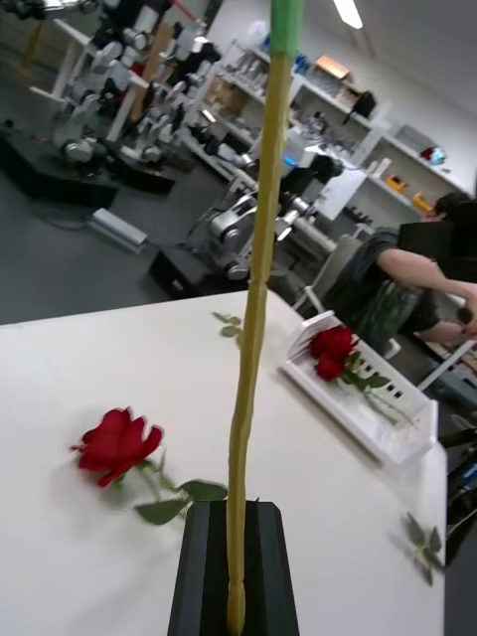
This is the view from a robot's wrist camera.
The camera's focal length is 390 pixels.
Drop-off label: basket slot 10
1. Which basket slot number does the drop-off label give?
The label gives basket slot 10.
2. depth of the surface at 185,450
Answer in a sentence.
It's about 0.55 meters away.
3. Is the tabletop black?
No, it's white.
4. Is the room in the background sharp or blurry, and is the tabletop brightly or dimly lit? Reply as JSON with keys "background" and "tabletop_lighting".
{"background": "blurry", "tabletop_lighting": "bright"}
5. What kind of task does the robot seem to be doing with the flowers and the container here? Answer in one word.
Sorting
